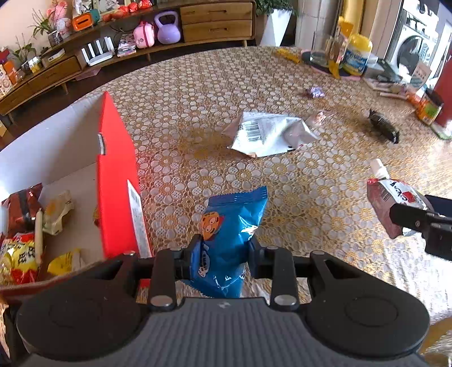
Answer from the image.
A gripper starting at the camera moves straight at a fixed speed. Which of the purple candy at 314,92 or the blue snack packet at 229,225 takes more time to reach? The purple candy.
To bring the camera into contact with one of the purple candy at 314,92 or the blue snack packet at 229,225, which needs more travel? The purple candy.
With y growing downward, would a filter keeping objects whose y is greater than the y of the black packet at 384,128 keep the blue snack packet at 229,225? Yes.
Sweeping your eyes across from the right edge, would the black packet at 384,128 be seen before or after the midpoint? Before.
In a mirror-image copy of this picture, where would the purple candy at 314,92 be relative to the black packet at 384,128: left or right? Right.
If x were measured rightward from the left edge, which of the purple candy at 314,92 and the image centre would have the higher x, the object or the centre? The object.
